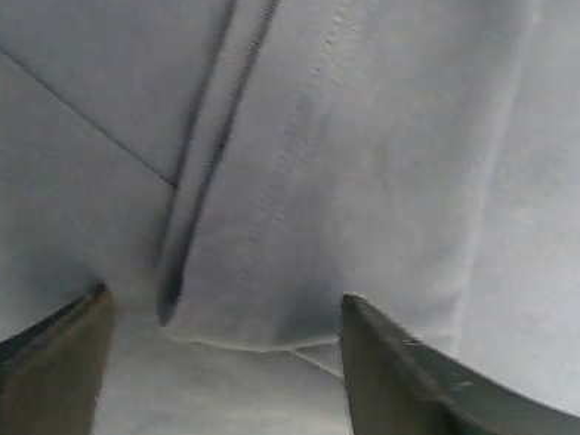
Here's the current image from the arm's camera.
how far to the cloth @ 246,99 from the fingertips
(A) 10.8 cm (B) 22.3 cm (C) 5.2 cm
(C)
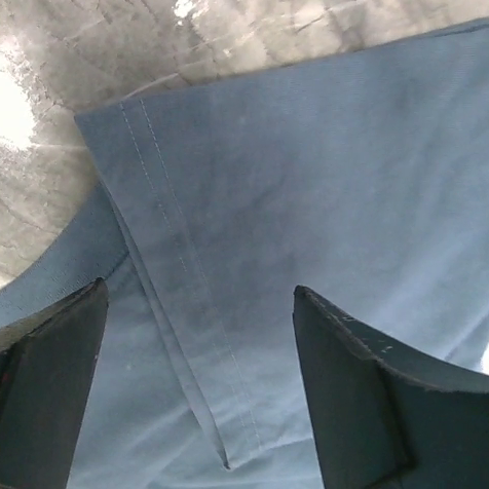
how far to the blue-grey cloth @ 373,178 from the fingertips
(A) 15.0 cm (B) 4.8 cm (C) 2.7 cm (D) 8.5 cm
(D)
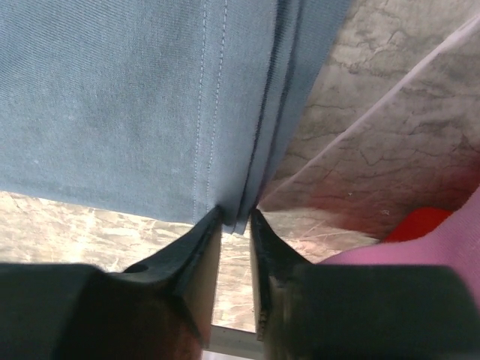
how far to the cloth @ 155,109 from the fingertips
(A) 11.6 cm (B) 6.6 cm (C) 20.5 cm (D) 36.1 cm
(B)
